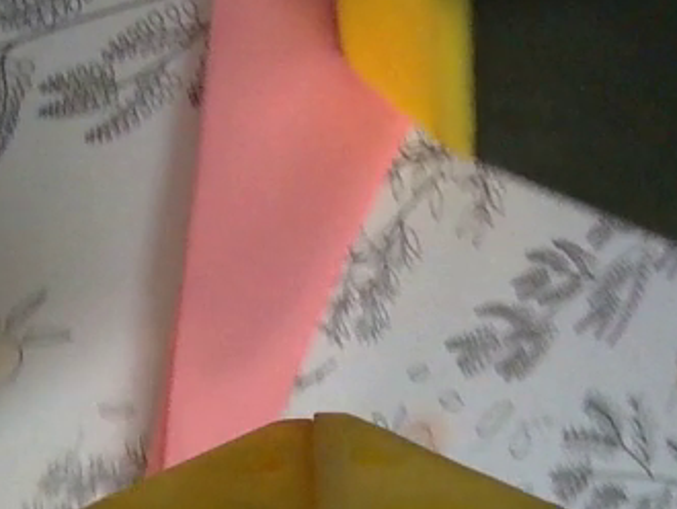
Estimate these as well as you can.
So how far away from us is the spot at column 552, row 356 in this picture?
19.2 centimeters
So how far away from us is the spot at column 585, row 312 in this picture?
19.7 centimeters
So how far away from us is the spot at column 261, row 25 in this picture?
13.2 centimeters
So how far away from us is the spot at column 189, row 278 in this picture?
13.1 centimeters
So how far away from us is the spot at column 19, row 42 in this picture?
11.0 centimeters
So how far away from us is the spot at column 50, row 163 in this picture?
11.6 centimeters
